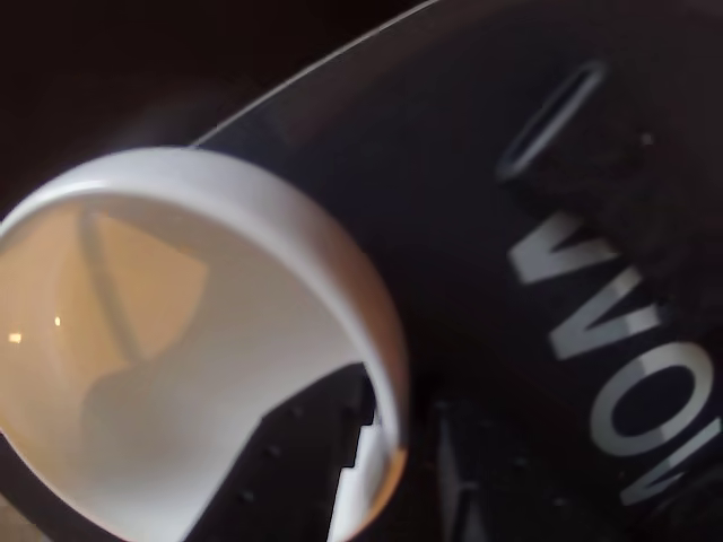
Give the depth of the surface at 482,287 relative to the camera. (Unit: centimetres) About 12.3 cm
Tell me the distance between the surface at 399,37 and the surface at 325,92. (Unit: centimetres) About 2.1 cm
How far does the surface at 399,37 lie from the point of view of this shot in centimetres? About 9.5 cm
Depth estimate for the surface at 325,92, please. (Unit: centimetres) About 10.1 cm
Can you tell how far the surface at 566,226 is from the camera in centimetres? About 11.4 cm
